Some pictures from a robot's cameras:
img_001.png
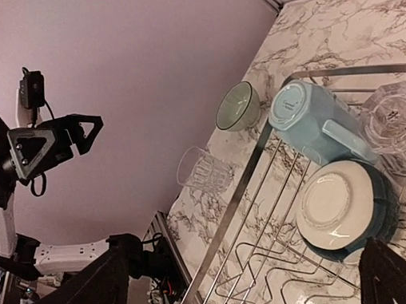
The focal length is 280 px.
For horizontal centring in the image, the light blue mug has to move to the left.
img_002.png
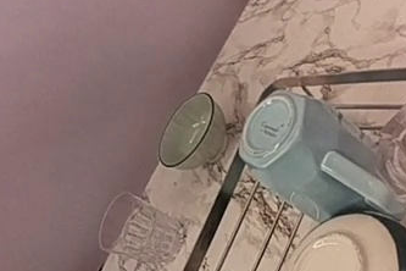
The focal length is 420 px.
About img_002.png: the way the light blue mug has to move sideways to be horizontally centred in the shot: left.
